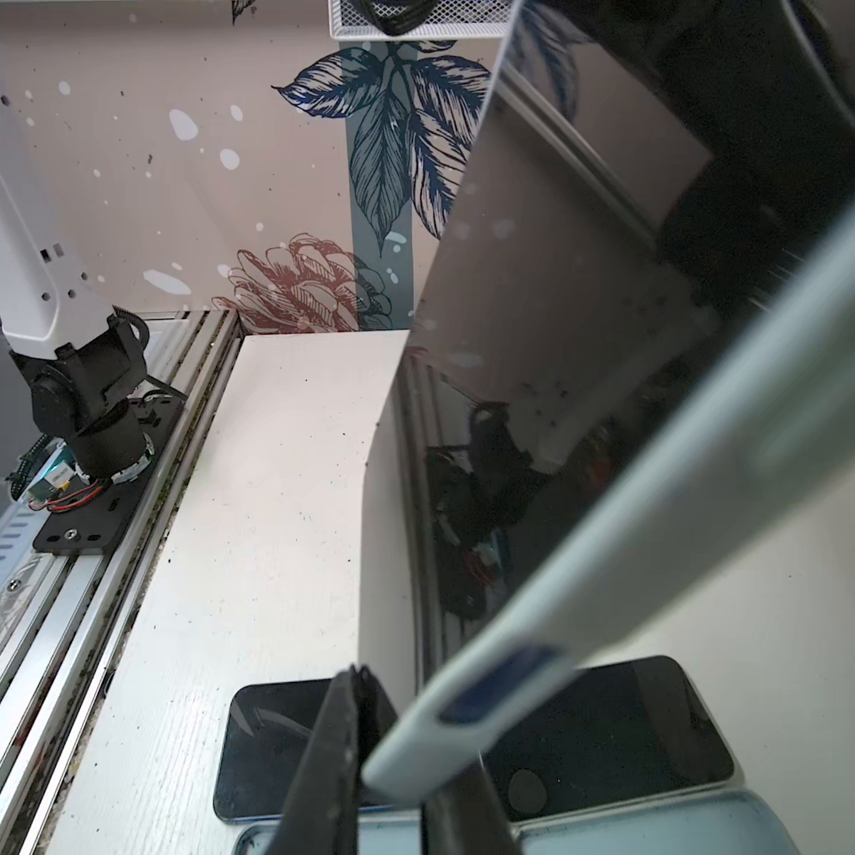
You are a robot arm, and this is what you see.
<question>In the wrist camera's image, what's the vertical gap between the phone at x=619, y=740 and the gripper's pointing direction (m)? Just the number. Use signs: + is down.</question>
<answer>0.212</answer>
<question>How far in the gripper's pointing direction does the phone at x=619, y=740 lie beyond the fingertips (m)? Just the number.</question>
<answer>0.118</answer>
<question>Should the end effector go left or right so it's aligned with the phone at x=619, y=740?</question>
<answer>right</answer>
